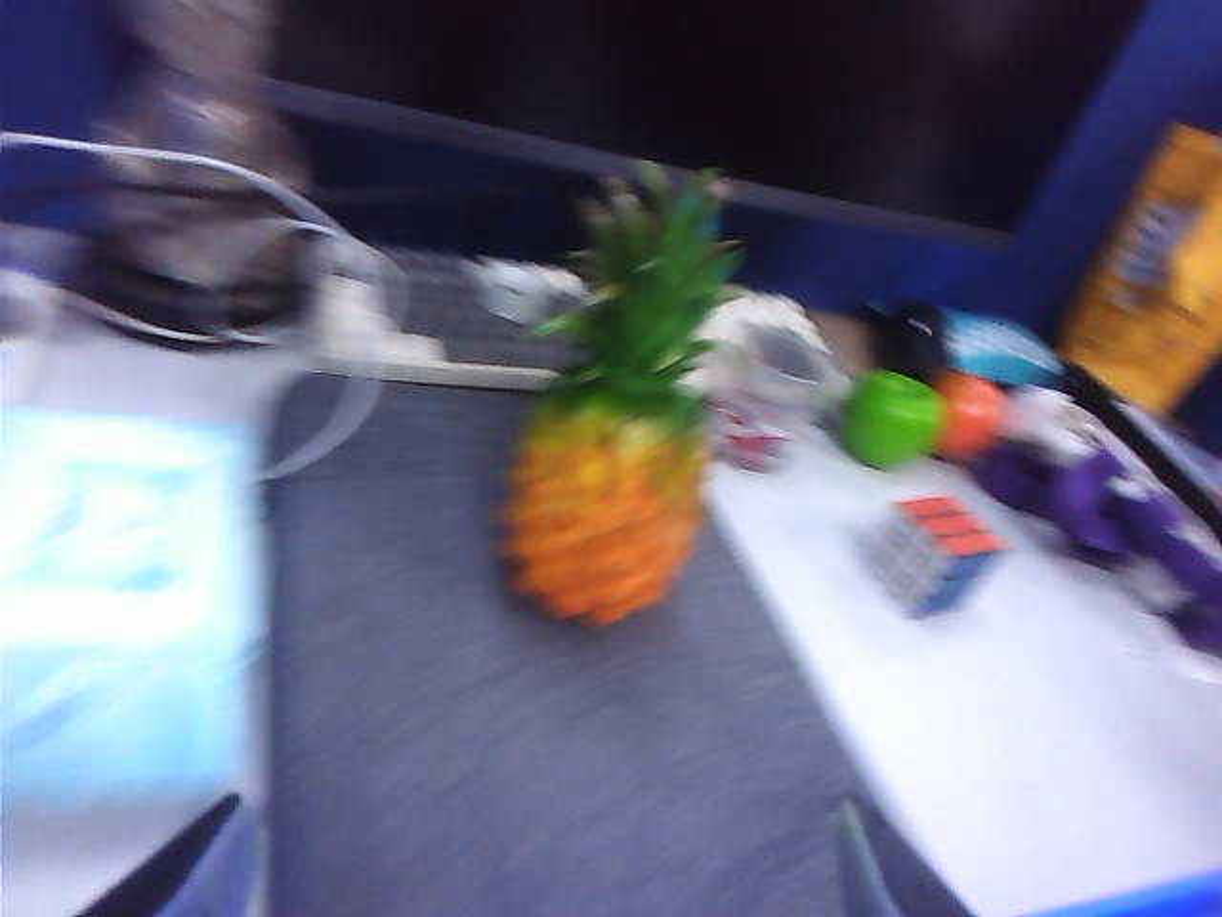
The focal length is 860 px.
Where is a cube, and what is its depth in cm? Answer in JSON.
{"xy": [930, 553], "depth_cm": 56.8}
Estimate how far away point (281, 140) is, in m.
0.57
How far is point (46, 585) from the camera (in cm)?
33.8
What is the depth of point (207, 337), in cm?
58.2
